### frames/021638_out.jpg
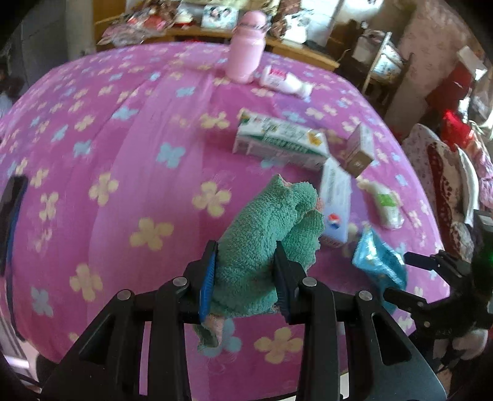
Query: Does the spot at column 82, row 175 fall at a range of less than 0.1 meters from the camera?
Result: no
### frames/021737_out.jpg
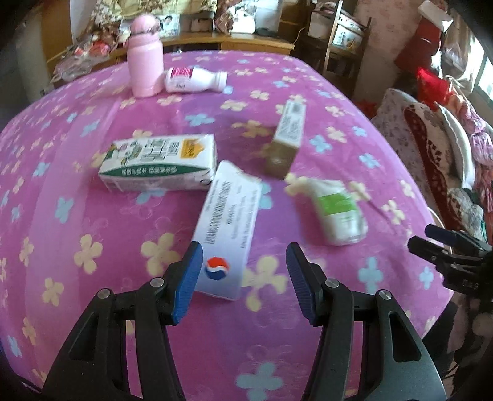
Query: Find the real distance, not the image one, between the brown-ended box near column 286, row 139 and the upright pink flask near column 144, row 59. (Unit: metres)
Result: ~0.283 meters
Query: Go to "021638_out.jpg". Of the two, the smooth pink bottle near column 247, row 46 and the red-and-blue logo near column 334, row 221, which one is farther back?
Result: the smooth pink bottle
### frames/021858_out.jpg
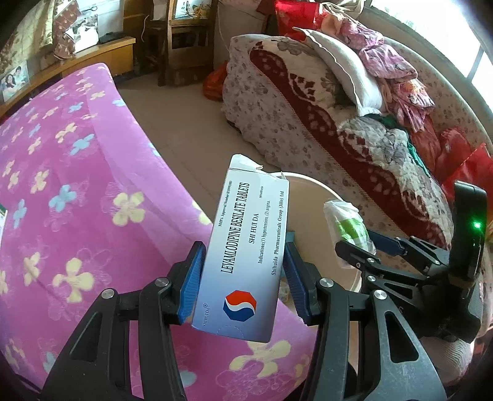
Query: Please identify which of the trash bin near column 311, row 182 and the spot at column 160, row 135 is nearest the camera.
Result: the trash bin near column 311, row 182
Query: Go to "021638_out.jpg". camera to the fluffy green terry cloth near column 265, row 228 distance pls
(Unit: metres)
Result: ~0.114 meters
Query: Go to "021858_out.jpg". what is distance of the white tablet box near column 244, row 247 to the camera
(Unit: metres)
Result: ~0.108 meters
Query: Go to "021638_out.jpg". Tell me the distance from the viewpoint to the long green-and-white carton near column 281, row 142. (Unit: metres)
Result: ~0.213 meters
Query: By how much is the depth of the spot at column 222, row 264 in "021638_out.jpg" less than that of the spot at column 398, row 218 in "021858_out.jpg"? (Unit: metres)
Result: 0.317 meters
